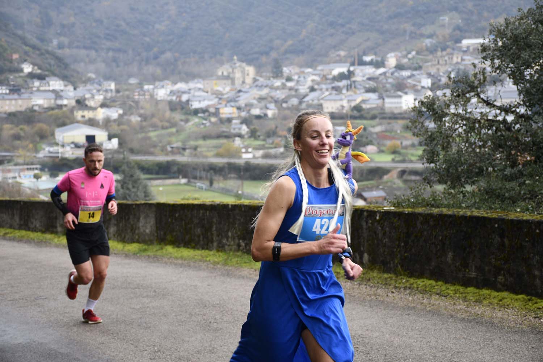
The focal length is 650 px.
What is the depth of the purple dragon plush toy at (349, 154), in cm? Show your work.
Edges: (349, 120), (349, 180)
Real size ≈ 37.1 cm
Apparent size = 180 - 120 = 60 px
Distance from the camera = focal length · real size / apparent size = 650 · 37.1 / 60 = 401.9 cm
